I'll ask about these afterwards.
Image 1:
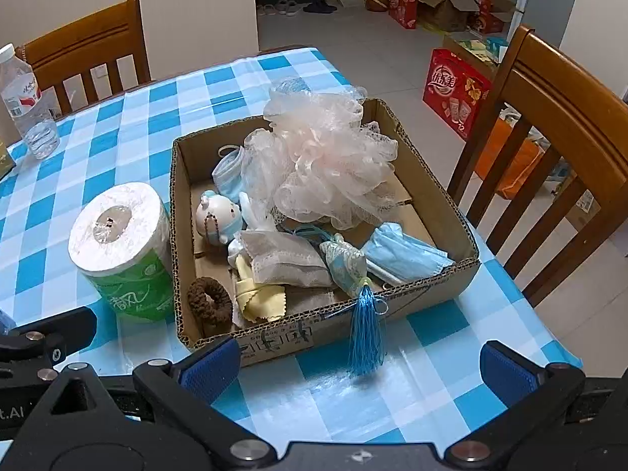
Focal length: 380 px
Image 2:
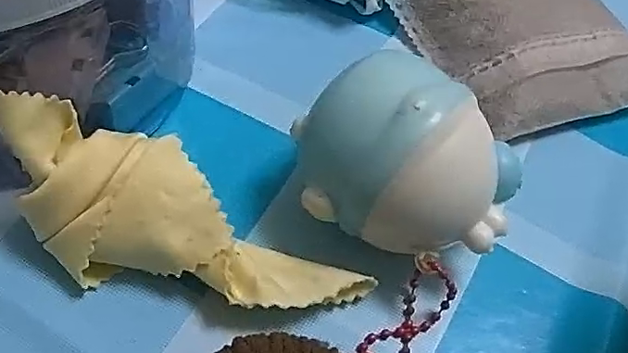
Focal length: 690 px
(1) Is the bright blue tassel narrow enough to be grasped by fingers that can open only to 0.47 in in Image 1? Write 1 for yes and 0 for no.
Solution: 0
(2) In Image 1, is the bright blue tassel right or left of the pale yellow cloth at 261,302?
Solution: right
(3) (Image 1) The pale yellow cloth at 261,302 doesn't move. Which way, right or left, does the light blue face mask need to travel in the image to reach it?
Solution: left
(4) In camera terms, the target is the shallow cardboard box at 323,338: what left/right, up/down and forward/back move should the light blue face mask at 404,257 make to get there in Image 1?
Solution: left: 3 in, then down: 3 in, then back: 1 in
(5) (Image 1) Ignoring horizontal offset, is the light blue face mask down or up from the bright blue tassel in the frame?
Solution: up
